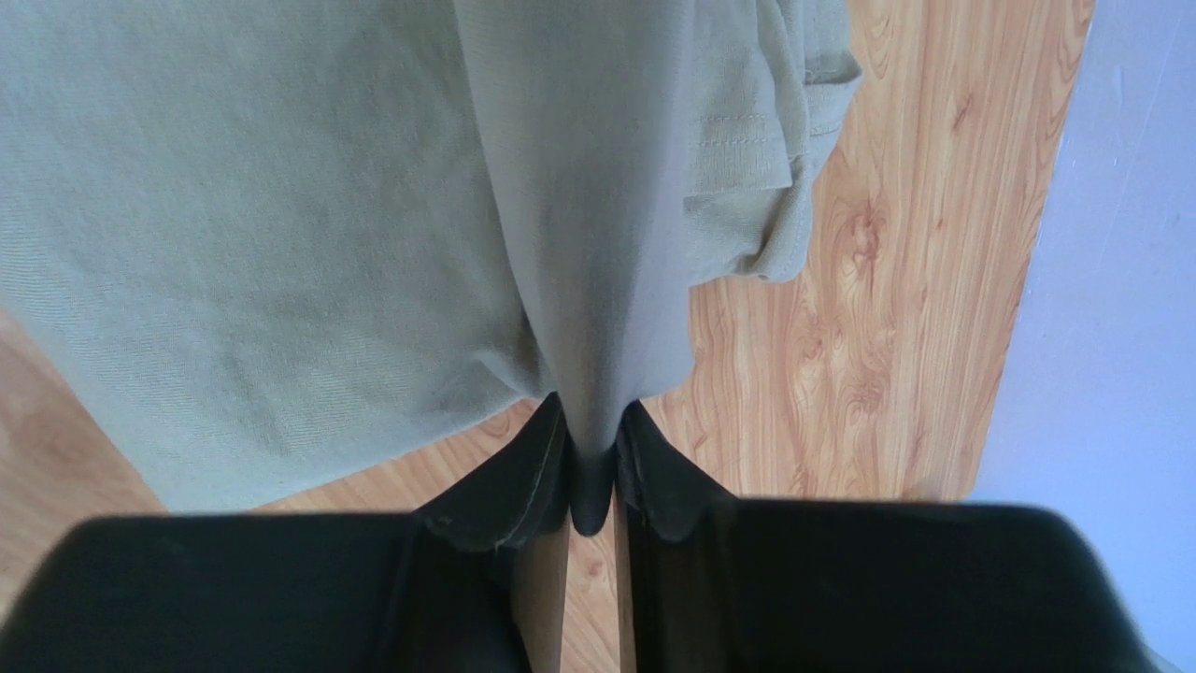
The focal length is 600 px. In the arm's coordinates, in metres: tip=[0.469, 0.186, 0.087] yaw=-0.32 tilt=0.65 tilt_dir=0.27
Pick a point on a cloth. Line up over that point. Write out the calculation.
Cloth: pixel (371, 208)
Spot straight below the gripper: (493, 310)
Gap right in the picture: about -0.030 m
Gap up in the picture: about 0.037 m
Picture right, in the arm's axes = (cos(yaw), sin(yaw)) = (cos(-0.32), sin(-0.32)) = (0.949, -0.315)
Picture up, in the arm's axes = (-sin(yaw), cos(yaw)) = (0.315, 0.949)
Move = gap right * picture right + gap up * picture up = -0.030 * (0.949, -0.315) + 0.037 * (0.315, 0.949) = (-0.017, 0.045) m
New position = tip + move = (0.469, 0.186) + (-0.017, 0.045) = (0.452, 0.231) m
Distance to move = sqrt((-0.017)^2 + 0.045^2) = 0.048 m
Lined up to begin with (within 0.02 m)? 0.048 >= 0.02, so no
